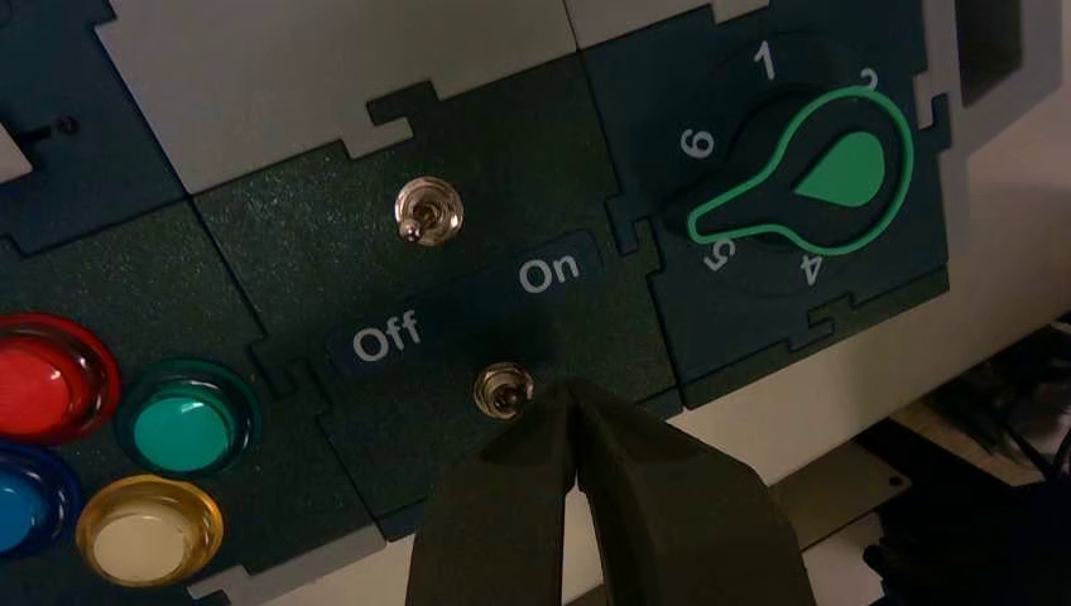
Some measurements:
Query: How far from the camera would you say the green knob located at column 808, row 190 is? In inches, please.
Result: It's 5.4 in away.
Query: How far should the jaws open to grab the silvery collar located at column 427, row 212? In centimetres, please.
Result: Close to 1.7 cm.
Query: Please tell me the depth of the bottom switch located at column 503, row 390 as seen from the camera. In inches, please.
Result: Approximately 6.1 in.
